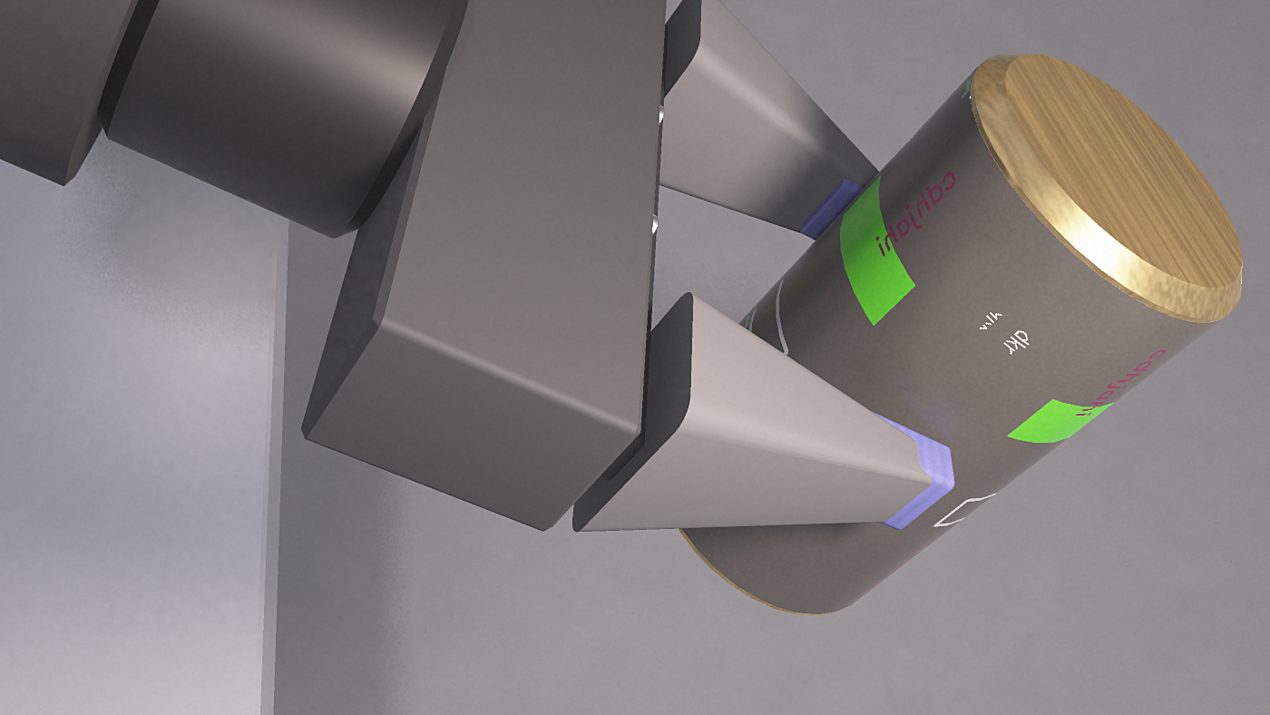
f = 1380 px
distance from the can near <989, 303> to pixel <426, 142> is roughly 0.104 m
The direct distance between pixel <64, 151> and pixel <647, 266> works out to 0.097 m.
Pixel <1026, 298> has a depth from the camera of 0.245 m.
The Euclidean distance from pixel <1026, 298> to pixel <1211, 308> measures 0.034 m.
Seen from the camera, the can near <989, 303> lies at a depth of 0.249 m.
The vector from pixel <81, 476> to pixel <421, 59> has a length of 0.462 m.
